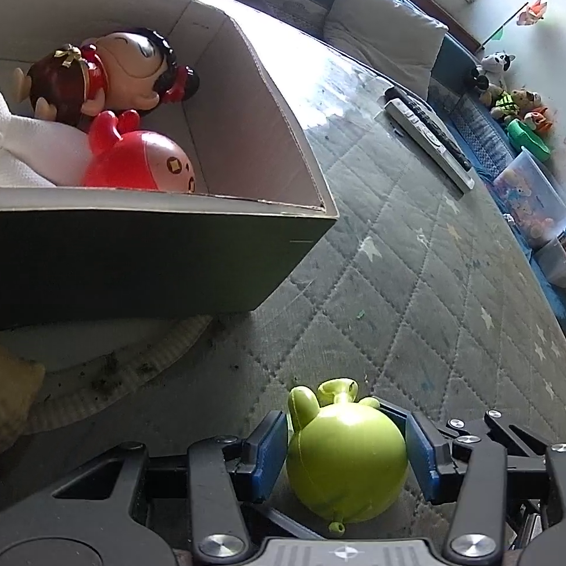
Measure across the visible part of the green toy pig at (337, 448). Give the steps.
Actual size ≈ 4.3 cm
Opposite edges: (290, 485), (384, 414)
Size in pixels = √((384 - 290)² + (485 - 414)²) = 118 px
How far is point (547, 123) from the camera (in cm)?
192.0
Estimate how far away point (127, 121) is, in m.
0.159
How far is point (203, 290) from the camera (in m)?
0.168
